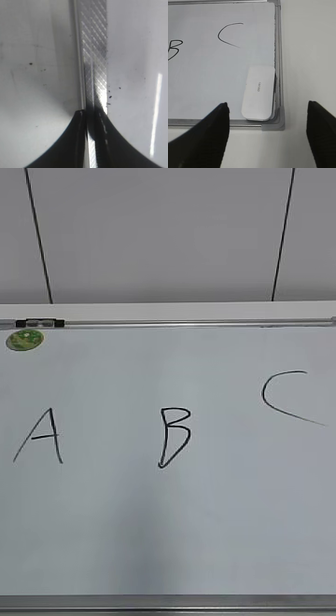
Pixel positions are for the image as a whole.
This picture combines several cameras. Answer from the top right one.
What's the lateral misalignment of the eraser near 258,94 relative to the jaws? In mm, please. 14 mm left
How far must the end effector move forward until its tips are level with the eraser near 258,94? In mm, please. 202 mm
